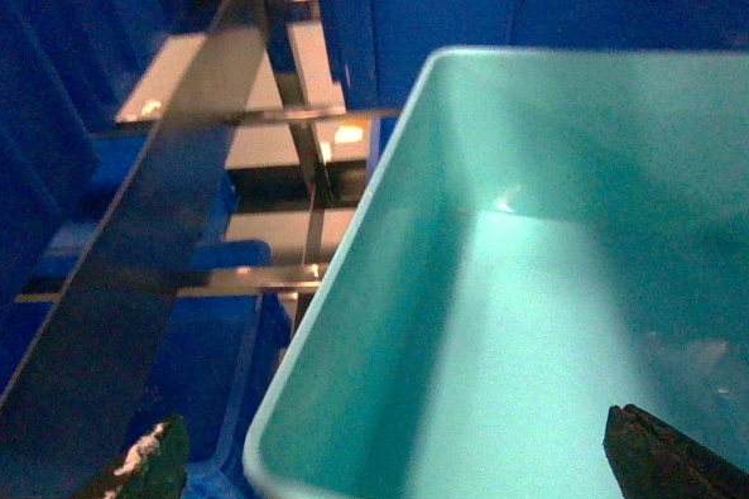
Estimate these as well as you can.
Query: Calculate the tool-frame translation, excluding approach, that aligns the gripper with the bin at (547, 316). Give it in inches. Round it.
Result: 4 to the right, 3 down
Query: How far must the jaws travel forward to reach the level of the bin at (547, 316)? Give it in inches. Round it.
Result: 7
